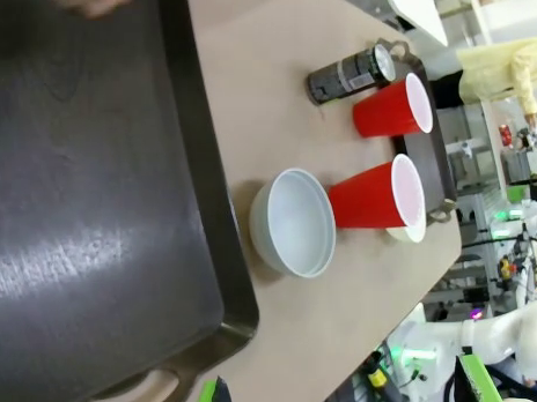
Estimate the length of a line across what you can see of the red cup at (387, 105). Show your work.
Real span ~ 11.7 cm
Edges: (353, 109), (429, 101)
Span in the image = sqrt((429 - 353)**2 + (109 - 101)**2) = 76 px
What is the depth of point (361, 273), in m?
0.60
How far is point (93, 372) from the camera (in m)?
0.26
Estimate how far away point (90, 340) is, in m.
0.27
